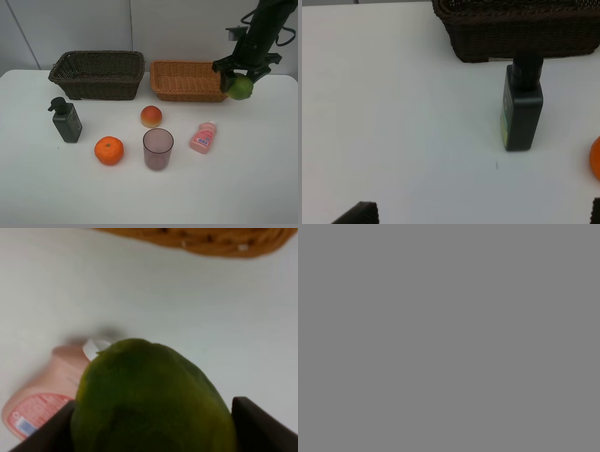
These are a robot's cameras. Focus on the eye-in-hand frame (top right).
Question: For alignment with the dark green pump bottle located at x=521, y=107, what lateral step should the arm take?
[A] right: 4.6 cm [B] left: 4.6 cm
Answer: A

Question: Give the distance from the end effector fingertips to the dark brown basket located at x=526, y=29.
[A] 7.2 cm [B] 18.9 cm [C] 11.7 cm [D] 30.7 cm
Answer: D

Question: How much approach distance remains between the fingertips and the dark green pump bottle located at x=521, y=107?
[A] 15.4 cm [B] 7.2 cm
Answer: A

